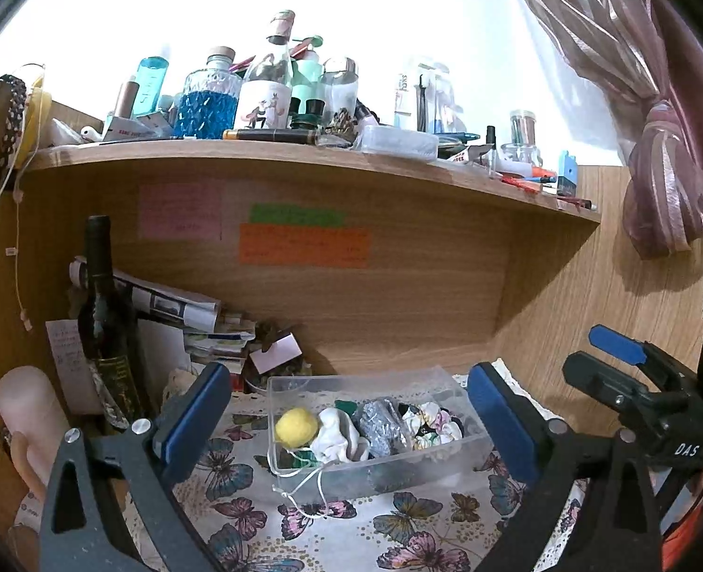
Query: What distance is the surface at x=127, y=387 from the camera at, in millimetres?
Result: Maybe 214 millimetres.
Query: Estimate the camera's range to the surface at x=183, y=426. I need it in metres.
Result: About 0.068 metres from the camera.
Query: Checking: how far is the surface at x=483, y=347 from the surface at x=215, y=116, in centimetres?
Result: It's about 66.0 centimetres.
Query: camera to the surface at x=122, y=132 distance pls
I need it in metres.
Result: Roughly 0.179 metres from the viewpoint.
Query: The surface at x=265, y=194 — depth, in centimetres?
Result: 41.2 centimetres.
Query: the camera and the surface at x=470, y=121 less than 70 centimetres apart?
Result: yes
